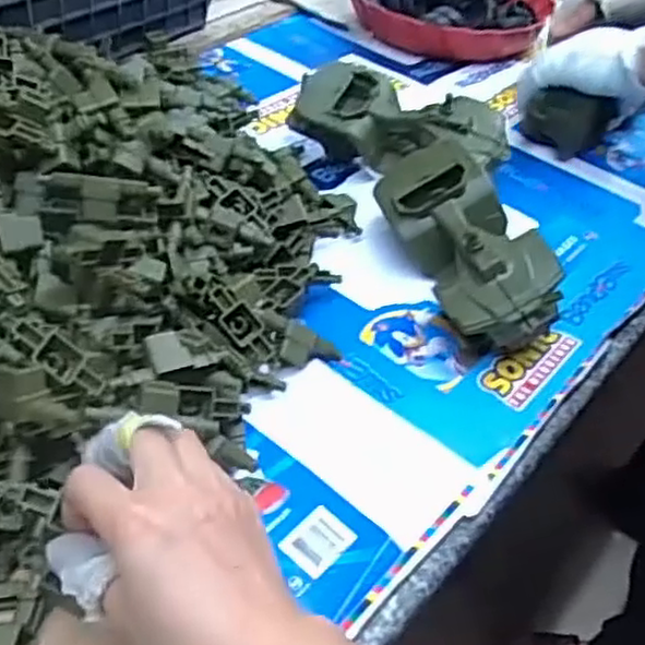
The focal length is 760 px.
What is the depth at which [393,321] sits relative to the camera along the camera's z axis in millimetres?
534

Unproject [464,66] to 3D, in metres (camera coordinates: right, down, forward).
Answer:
(0.156, -0.282, 0.836)

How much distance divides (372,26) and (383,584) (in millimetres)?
657

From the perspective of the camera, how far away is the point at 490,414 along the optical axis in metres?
0.48

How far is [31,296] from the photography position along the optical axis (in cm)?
40.8

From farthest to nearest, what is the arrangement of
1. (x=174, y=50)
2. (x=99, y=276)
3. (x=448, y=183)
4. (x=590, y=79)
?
(x=174, y=50), (x=590, y=79), (x=448, y=183), (x=99, y=276)

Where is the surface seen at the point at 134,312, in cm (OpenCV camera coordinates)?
(-10.9, -0.6, 44.3)

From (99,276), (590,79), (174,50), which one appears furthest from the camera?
(174,50)

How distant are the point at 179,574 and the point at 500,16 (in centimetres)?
75.2

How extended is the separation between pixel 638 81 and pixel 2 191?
48.1 centimetres

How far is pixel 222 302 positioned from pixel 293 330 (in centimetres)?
4.9

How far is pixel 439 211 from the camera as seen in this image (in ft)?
1.79

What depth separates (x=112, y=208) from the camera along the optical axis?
1.449ft

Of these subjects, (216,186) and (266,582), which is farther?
(216,186)

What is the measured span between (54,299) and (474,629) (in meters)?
0.87

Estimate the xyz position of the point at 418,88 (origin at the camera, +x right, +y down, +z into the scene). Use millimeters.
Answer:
(101, -245, 798)

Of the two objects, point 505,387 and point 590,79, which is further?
point 590,79

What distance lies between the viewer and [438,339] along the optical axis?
0.53 m

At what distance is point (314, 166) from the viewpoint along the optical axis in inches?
26.57

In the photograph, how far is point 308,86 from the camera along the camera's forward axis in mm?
640

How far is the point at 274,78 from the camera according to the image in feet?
2.58

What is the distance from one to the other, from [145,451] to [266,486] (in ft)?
0.37
